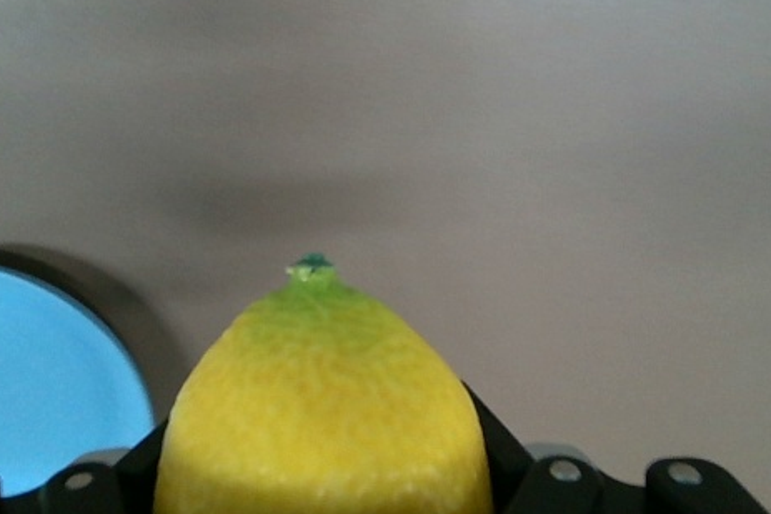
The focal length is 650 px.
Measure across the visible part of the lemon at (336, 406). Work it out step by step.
Physical size ≈ 5.3 cm
Edge pixels: (174, 406), (472, 406)
Size in the image = 472 - 174 = 298 px
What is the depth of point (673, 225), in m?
0.339
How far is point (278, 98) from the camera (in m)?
0.325
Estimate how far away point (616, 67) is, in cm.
31.5
